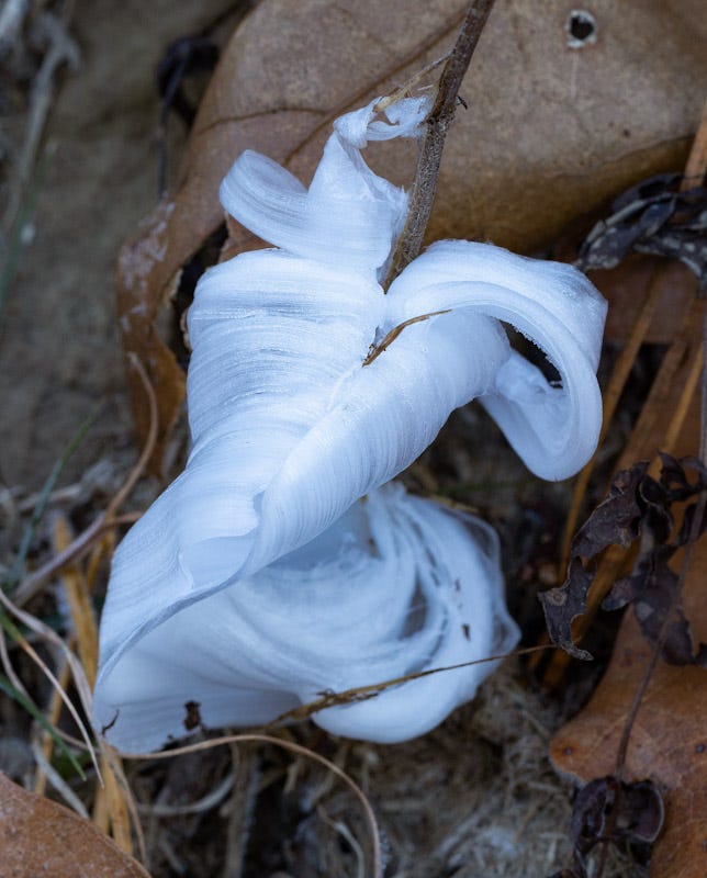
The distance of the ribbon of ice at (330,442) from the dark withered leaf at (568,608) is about 2.0 inches.
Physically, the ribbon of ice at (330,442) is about 3.7 inches in length.
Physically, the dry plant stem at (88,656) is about 2.4 inches in length.
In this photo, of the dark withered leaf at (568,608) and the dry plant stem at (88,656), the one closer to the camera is the dark withered leaf.
